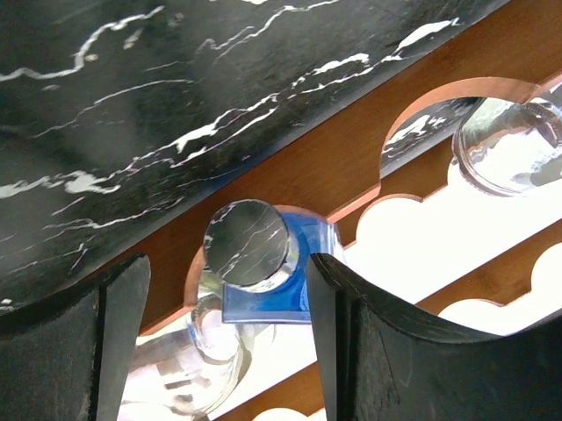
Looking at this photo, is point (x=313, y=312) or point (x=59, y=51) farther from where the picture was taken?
Point (x=313, y=312)
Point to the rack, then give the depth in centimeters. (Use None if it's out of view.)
(x=333, y=167), 16.1 cm
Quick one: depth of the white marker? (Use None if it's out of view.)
None
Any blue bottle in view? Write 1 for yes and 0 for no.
1
